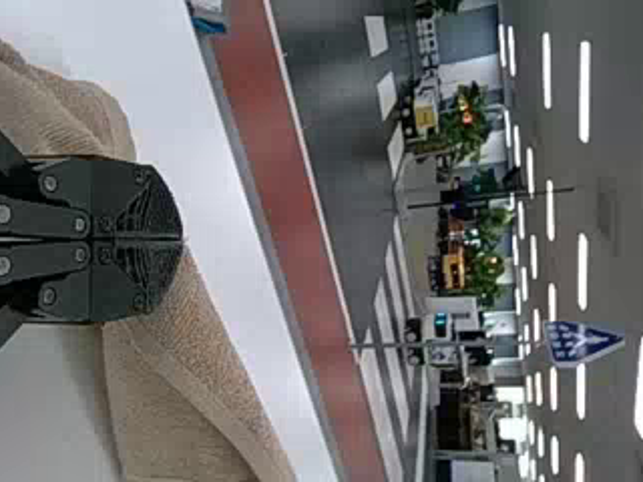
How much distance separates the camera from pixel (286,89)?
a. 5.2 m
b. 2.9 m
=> b. 2.9 m
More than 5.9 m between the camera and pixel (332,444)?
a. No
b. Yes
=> a. No
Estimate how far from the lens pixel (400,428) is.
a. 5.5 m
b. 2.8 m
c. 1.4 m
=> a. 5.5 m
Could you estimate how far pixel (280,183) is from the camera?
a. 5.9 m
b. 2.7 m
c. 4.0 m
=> b. 2.7 m
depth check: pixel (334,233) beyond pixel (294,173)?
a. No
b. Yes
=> b. Yes
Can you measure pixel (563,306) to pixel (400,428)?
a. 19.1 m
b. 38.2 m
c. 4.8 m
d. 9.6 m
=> c. 4.8 m
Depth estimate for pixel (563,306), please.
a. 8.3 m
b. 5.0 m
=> a. 8.3 m
